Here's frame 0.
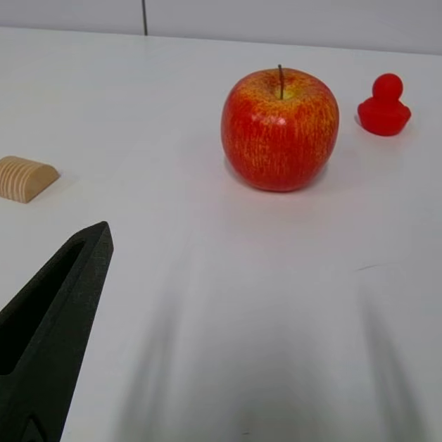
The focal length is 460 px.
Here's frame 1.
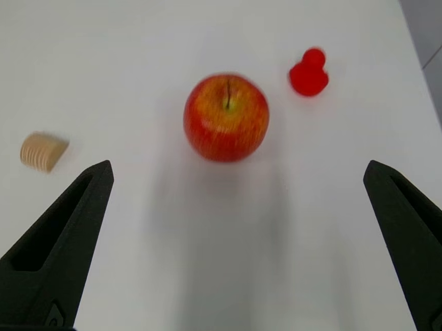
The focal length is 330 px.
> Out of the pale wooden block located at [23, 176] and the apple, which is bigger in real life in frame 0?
The apple
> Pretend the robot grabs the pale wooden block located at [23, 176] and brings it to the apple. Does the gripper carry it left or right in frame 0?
Right
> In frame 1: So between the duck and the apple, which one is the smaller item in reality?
The duck
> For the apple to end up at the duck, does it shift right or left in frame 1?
Right
